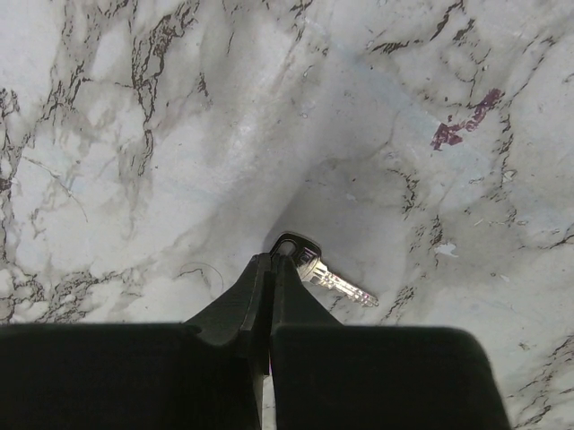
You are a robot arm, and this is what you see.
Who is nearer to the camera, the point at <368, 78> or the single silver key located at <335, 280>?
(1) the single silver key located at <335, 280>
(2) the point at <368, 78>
2
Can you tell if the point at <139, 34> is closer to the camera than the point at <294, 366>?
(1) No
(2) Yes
1
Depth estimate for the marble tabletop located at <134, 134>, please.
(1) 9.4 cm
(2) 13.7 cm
2
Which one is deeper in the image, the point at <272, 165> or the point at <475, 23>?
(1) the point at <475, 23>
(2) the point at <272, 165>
2
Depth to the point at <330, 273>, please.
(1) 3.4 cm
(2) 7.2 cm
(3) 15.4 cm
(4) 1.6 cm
3
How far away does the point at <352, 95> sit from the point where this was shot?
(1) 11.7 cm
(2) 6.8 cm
1
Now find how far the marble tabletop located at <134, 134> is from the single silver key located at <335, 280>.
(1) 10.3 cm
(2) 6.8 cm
1
